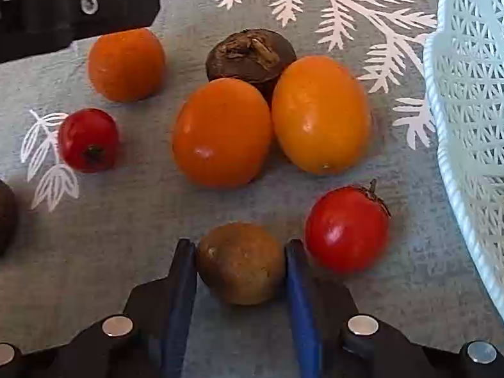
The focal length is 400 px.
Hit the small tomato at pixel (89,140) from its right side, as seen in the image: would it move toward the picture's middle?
No.
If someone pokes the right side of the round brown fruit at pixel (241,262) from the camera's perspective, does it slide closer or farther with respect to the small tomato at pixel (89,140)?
Closer.
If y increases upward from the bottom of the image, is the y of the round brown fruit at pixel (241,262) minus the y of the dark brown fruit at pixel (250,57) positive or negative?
Negative.
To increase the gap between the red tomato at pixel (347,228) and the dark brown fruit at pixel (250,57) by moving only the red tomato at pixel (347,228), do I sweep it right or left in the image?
Right.
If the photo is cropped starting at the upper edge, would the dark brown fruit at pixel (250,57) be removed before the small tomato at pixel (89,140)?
Yes.
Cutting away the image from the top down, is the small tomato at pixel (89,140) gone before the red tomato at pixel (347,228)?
Yes.
